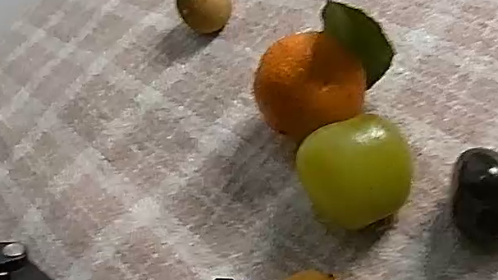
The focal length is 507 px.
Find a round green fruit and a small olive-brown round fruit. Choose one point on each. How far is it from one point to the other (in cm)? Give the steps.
Round green fruit: at (353, 171), depth ≈ 13.9 cm
Small olive-brown round fruit: at (204, 3), depth ≈ 22.0 cm
Offset across the image ≈ 9.8 cm
Depth offset = 22.0 - 13.9 = 8.1 cm
Straight-line distance = √(offset across the image² + depth offset²) = √(9.8² + 8.1²) = 12.7 cm
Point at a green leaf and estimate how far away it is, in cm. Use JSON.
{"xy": [360, 42], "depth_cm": 15.7}
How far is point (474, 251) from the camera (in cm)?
14.0
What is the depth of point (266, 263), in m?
0.16
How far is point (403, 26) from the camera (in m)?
0.20
